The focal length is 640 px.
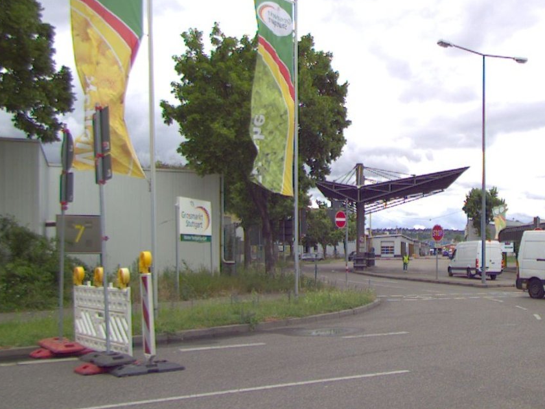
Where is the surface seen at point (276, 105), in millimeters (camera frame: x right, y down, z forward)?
(145, -2420, 16811)

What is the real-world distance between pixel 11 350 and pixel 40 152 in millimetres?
12737

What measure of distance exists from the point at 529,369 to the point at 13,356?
7.25 metres

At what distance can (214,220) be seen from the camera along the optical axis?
2529 cm

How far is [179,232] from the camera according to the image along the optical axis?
2029cm

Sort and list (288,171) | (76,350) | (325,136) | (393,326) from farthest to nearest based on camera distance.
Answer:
1. (325,136)
2. (288,171)
3. (393,326)
4. (76,350)

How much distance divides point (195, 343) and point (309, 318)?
160 inches

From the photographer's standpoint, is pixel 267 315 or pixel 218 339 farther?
pixel 267 315

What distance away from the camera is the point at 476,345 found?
9529 mm

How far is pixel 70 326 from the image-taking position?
1092 centimetres

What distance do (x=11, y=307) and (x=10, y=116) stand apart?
4670 millimetres

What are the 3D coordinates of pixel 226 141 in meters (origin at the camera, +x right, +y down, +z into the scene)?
(-1.50, -2.05, 22.63)

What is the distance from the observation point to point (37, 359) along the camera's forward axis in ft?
30.8

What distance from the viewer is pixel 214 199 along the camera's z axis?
2532 centimetres

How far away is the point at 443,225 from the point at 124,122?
25.3m

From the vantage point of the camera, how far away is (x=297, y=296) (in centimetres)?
1638

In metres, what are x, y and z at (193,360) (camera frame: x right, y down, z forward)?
(-1.05, 2.04, 8.75)

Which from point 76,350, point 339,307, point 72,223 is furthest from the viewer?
point 72,223

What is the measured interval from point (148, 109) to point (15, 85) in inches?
193

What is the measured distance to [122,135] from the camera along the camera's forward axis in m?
13.5

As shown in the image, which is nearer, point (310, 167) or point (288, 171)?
point (288, 171)

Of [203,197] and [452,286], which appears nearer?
[203,197]

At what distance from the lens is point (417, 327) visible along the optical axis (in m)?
12.1
